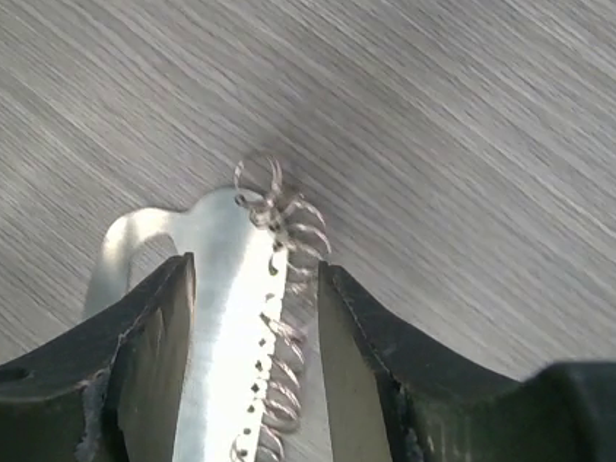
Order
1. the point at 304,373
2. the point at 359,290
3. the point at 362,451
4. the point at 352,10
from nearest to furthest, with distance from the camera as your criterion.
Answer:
the point at 362,451
the point at 359,290
the point at 352,10
the point at 304,373

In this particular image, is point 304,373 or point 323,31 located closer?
point 323,31

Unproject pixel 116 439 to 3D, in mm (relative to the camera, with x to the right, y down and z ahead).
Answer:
(-25, 28, 74)

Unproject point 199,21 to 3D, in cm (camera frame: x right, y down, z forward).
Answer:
(-4.3, -8.3, 22.0)

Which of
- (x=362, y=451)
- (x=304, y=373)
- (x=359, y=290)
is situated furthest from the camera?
(x=304, y=373)

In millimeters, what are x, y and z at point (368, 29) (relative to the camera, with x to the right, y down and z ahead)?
(23, -77, 218)

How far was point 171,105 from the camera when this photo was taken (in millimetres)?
225

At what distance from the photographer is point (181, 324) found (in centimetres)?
13.7

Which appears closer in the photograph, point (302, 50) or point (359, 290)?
point (359, 290)

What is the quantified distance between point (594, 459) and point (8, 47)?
0.828ft

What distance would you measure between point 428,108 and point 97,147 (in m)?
0.134

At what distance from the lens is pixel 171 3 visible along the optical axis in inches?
8.63

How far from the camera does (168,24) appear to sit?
220 mm

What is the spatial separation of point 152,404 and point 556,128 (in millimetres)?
185

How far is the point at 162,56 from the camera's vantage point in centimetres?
22.2

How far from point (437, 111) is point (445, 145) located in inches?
0.52

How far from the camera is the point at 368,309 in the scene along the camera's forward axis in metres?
0.110

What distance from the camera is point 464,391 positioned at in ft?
0.230

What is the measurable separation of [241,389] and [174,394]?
12.2 centimetres

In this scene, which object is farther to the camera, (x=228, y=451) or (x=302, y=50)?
(x=228, y=451)

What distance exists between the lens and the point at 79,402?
0.060 m

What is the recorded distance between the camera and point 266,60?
221mm

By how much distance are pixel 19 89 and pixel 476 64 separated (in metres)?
0.184
